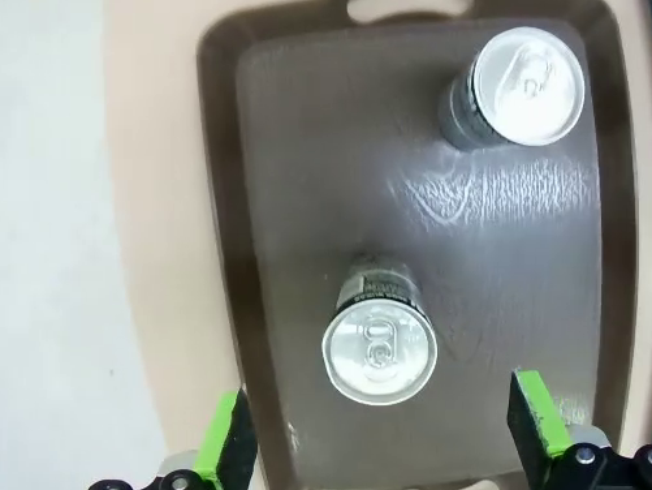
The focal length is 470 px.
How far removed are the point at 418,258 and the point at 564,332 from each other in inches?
4.97

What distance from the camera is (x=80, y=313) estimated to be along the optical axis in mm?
357

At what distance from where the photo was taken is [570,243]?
304mm

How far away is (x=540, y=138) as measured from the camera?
185 mm

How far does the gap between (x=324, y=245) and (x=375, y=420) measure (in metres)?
0.140

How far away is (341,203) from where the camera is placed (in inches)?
12.47

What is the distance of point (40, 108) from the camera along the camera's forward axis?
1.091 feet

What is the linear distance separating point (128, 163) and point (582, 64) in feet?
1.111

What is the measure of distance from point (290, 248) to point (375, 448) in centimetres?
17.1

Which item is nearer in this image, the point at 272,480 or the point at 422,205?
the point at 422,205

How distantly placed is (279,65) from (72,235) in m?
0.211

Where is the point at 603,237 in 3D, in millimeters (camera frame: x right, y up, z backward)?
(200, 6, -300)

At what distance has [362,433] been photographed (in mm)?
345

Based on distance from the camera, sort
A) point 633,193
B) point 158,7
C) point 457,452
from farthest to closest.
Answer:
1. point 457,452
2. point 158,7
3. point 633,193

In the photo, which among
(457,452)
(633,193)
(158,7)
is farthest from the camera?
(457,452)

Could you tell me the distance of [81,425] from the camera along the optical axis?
38.0cm

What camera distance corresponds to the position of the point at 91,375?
1.204ft

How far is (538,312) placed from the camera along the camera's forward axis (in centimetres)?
31.5

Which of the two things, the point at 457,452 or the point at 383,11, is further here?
the point at 457,452

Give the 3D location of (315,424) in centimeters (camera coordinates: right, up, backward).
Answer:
(-0.9, -13.8, -34.8)

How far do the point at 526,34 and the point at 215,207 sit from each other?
0.212m

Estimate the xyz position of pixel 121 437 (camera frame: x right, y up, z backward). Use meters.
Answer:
(-0.187, -0.172, -0.376)

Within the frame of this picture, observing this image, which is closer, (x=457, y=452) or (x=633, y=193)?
(x=633, y=193)
